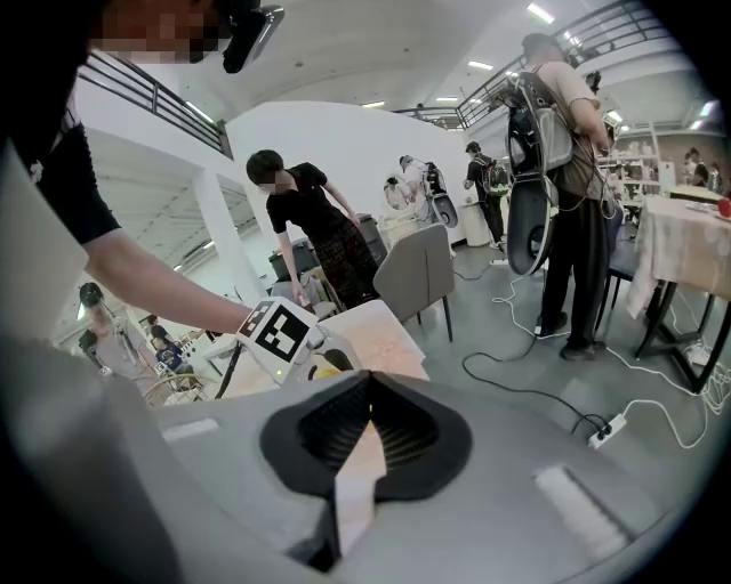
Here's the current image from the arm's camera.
What's the spatial distance between pixel (313, 291) and the grey chair seen at (417, 274)?
[a] 1.70 meters [b] 1.02 meters
[b]
Estimate the distance from the camera to pixel (345, 356).
[a] 0.13 meters [b] 0.27 meters
[b]
So how far away from us is pixel (383, 268) in this picture?
[a] 0.36 meters [b] 0.69 meters
[b]
Given the grey chair seen at (417, 274) and pixel (255, 380), return the one closer to the camera.
[a] the grey chair seen at (417, 274) [b] pixel (255, 380)
[b]
